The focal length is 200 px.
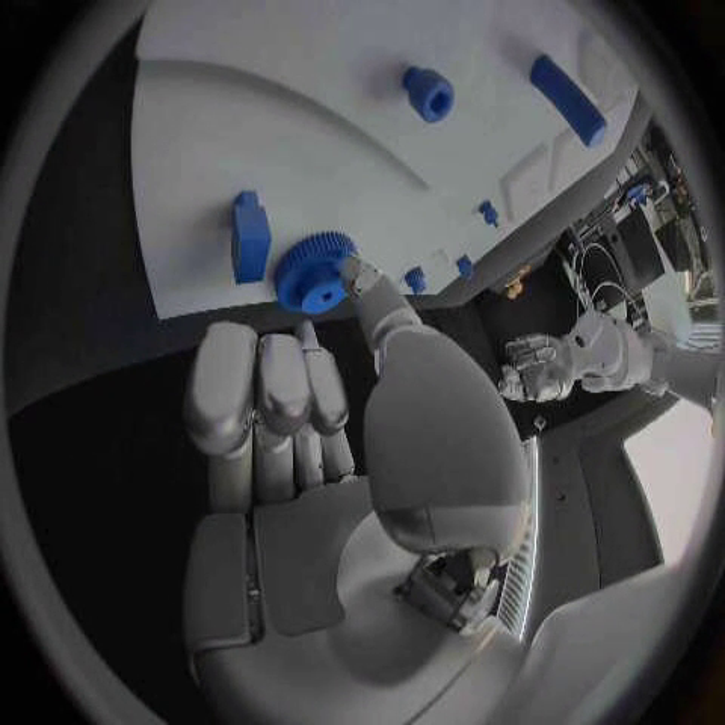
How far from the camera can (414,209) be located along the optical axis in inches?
5.02

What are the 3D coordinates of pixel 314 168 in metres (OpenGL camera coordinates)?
(-0.018, 0.069, -0.075)

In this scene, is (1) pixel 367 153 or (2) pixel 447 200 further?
(2) pixel 447 200

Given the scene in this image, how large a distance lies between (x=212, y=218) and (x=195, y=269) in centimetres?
3.0

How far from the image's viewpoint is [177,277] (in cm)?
8.0

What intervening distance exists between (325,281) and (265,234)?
0.06 meters

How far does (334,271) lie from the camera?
4.83 inches

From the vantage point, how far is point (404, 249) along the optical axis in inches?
6.80

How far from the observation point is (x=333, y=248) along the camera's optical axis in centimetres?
11.3

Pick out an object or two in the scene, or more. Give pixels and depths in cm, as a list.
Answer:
- blue toothed gear [314, 274]: 12.0 cm
- blue block [251, 239]: 6.2 cm

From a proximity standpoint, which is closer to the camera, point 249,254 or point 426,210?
point 249,254

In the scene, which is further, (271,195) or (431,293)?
(431,293)

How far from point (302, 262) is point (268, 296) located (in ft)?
0.16

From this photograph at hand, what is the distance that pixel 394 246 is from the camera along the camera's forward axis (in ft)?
0.54

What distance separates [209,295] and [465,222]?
22.7cm

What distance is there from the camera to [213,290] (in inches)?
4.16

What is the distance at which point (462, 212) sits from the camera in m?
0.15

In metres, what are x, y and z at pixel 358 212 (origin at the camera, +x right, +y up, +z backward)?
(0.001, 0.073, -0.111)
